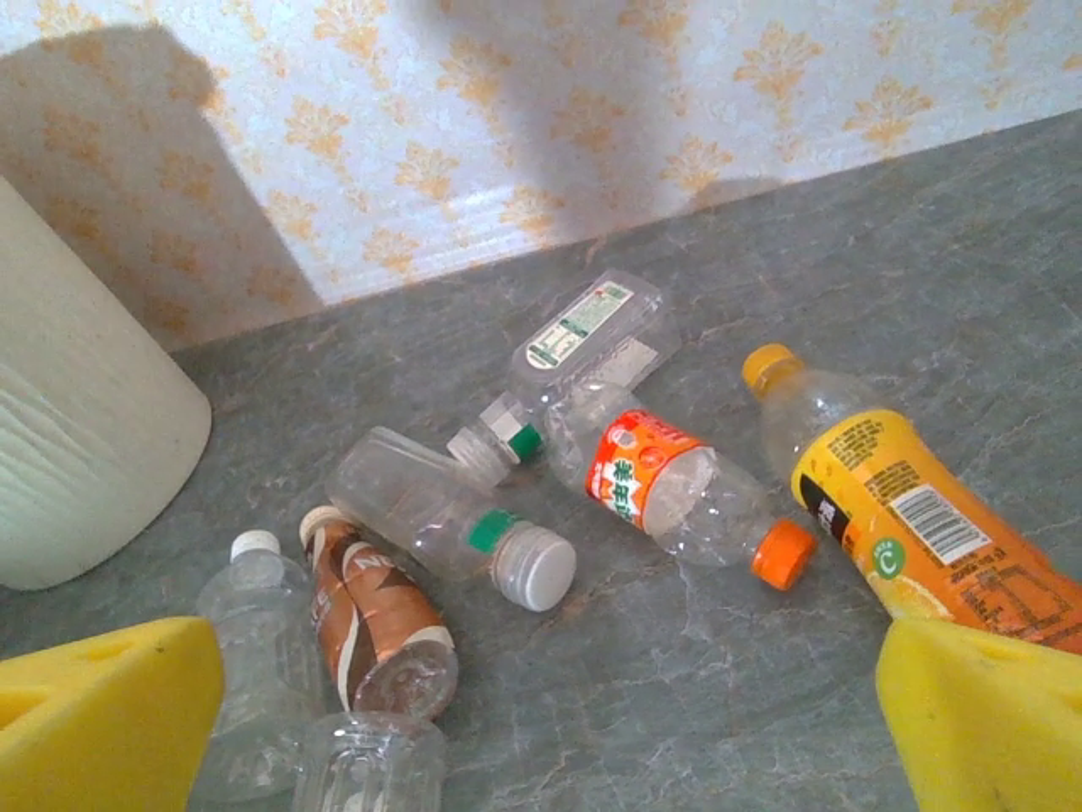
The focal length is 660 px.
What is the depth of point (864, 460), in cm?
28.4
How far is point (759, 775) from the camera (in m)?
0.273
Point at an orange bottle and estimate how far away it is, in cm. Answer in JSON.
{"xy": [934, 550], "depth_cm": 25.0}
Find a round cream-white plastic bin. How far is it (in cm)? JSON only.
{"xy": [103, 418], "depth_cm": 48.7}
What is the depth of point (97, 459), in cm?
48.8
